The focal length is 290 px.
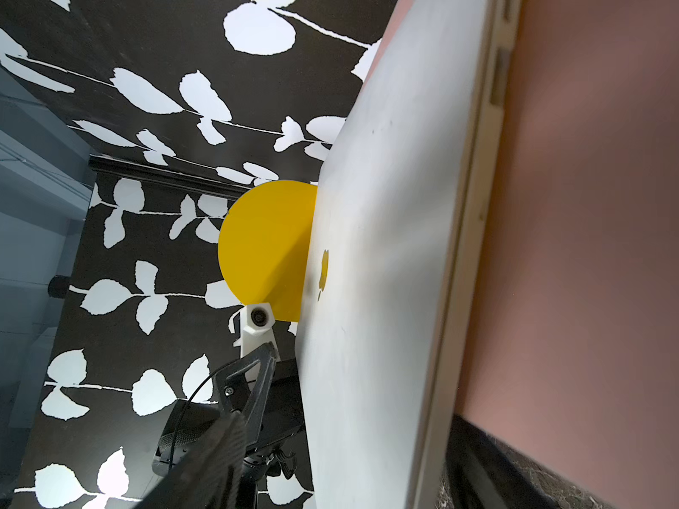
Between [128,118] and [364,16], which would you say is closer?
[364,16]

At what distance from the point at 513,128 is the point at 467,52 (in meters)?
0.021

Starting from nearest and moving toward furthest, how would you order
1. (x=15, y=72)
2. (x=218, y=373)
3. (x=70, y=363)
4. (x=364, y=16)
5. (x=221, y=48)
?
(x=218, y=373) < (x=364, y=16) < (x=221, y=48) < (x=15, y=72) < (x=70, y=363)

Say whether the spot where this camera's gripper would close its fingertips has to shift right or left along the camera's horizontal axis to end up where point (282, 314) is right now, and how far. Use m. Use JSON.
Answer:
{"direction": "left", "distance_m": 0.084}

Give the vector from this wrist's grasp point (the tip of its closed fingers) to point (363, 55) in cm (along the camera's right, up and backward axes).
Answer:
(2.8, 27.4, -25.2)

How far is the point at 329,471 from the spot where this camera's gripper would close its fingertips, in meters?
0.060

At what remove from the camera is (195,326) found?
2.382 feet

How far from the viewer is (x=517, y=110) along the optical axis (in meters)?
0.066

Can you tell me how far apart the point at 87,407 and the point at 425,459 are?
34.83 inches

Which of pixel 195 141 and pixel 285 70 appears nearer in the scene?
pixel 285 70

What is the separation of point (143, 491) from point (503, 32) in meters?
0.948

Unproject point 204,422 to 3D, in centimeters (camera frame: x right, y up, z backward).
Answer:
(-14.9, -17.4, -31.2)

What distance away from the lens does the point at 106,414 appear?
655 mm

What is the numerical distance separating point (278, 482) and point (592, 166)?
892mm

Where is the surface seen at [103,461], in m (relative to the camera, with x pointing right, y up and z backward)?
(-0.540, -0.441, -0.640)

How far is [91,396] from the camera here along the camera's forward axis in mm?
653

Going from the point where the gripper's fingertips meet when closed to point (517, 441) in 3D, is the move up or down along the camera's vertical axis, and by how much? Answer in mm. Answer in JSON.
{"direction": "up", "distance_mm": 19}

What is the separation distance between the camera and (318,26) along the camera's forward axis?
1.039ft

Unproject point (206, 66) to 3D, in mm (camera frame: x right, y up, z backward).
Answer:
(-181, 237, -393)

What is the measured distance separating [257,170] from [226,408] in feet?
1.765

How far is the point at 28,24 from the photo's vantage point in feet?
1.201

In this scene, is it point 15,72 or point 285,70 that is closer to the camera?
point 285,70

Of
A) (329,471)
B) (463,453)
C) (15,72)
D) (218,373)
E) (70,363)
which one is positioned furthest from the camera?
(70,363)

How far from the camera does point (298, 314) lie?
0.419 metres

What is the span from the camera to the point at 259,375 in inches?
8.93

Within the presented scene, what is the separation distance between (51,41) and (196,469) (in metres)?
0.570

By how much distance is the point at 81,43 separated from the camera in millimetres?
384
